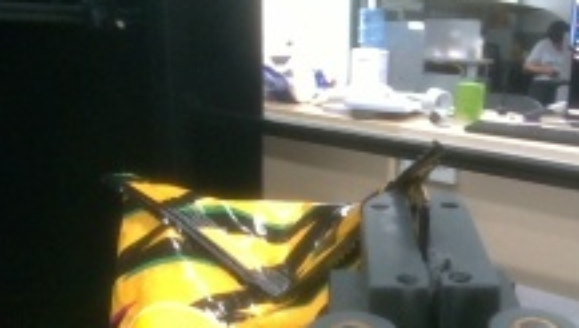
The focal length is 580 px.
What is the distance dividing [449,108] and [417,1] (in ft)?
8.648

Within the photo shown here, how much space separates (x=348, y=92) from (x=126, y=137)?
827mm

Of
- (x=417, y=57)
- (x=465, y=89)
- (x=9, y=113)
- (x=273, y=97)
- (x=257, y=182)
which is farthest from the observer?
(x=417, y=57)

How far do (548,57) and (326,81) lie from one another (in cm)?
233.9

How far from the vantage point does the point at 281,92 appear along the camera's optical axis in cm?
212.3

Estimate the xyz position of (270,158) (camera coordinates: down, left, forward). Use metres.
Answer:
(-0.016, 0.059, 2.051)

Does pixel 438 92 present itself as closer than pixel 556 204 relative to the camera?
No

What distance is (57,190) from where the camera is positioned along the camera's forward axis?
1458mm

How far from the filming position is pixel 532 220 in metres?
1.527

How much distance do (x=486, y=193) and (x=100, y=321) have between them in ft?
3.657

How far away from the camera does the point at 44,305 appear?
146.0cm

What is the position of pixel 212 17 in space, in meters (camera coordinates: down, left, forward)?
(-0.370, 0.190, 1.529)

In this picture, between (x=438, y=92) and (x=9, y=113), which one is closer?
(x=9, y=113)

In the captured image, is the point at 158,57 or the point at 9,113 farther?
the point at 158,57

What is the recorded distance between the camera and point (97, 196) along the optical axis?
1535 millimetres

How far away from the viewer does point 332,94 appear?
2.133 meters

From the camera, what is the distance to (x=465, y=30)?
3.972 meters

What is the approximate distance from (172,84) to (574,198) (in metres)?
1.090

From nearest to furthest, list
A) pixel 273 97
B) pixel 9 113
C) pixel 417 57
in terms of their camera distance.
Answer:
pixel 9 113
pixel 273 97
pixel 417 57

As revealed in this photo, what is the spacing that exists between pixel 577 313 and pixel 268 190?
1238 millimetres

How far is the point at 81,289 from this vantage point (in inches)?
60.23

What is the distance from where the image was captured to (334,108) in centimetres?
195.8

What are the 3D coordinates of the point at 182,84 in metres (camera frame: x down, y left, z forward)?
(-0.207, 0.273, 1.577)
